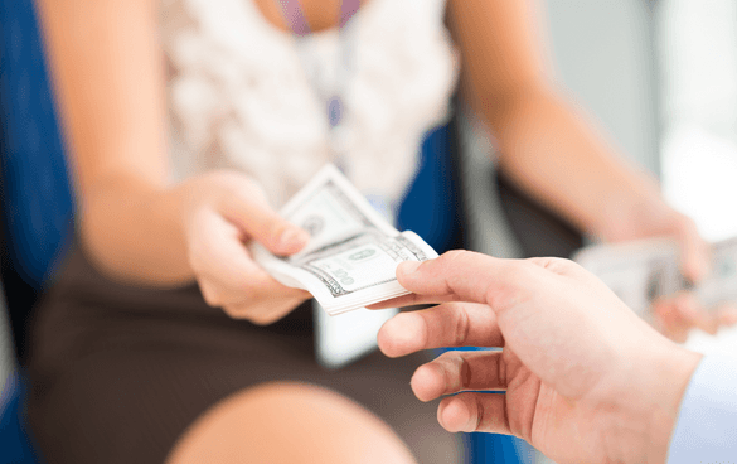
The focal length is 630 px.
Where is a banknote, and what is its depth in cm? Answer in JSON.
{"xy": [343, 246], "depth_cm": 35.4}
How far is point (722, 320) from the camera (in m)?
0.458
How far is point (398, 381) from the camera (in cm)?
48.2
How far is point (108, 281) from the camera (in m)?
0.529
